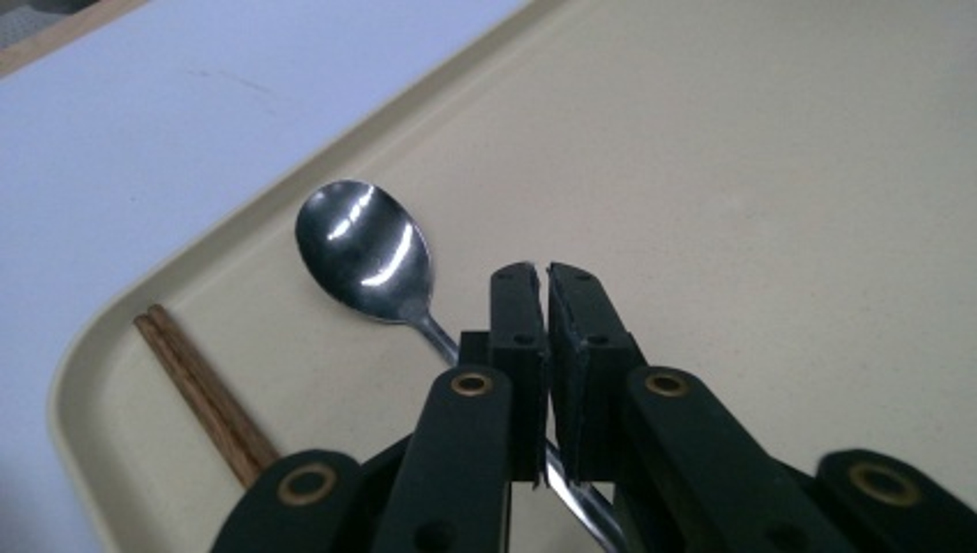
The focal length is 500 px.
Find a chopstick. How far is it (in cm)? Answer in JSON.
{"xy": [201, 390], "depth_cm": 14.5}
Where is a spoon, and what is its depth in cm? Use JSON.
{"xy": [367, 252], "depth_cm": 15.4}
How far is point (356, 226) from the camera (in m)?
0.155
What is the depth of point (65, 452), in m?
0.131
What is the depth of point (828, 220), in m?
0.157
